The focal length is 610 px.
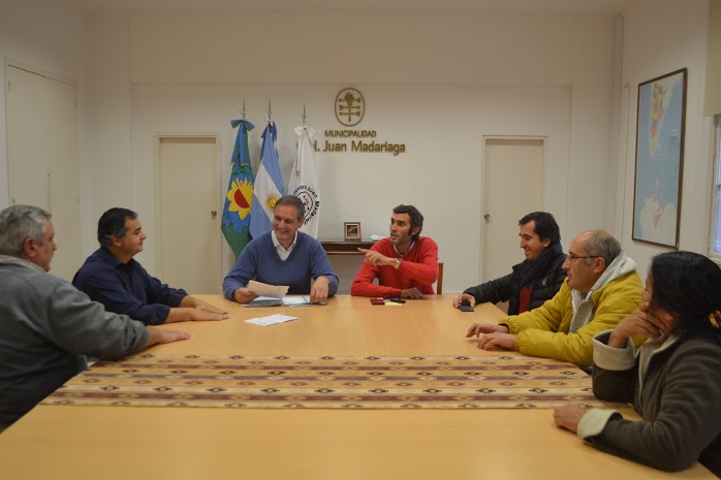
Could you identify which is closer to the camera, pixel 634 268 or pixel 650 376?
pixel 650 376

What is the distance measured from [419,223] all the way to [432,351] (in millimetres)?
1618

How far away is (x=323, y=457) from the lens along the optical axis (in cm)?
156

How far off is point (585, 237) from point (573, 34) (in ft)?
16.1

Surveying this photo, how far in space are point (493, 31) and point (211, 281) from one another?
4.11m

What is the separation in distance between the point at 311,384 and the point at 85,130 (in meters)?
5.46

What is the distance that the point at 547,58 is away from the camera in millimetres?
6626

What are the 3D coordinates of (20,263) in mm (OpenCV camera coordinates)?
(-1202, 84, 2165)

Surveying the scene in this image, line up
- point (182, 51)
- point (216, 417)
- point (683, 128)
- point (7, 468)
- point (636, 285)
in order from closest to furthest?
point (7, 468) < point (216, 417) < point (636, 285) < point (683, 128) < point (182, 51)

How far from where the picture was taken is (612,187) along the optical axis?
6752 millimetres

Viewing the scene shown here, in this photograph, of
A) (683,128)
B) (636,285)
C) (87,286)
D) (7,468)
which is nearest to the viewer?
(7,468)

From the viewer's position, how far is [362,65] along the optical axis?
21.6 ft

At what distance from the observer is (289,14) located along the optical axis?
6.50 m

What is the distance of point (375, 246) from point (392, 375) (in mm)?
1963

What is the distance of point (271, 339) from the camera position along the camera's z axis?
2683 millimetres

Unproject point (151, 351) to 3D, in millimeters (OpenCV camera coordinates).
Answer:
(-847, 452, 2482)

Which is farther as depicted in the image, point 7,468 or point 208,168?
point 208,168

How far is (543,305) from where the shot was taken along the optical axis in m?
2.85

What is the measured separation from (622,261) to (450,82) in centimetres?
467

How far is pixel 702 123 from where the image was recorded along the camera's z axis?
5.00 m

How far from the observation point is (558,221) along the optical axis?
6.87 meters

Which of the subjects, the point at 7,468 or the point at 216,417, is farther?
the point at 216,417

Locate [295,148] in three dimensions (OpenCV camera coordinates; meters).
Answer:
(-0.70, -0.99, 6.65)
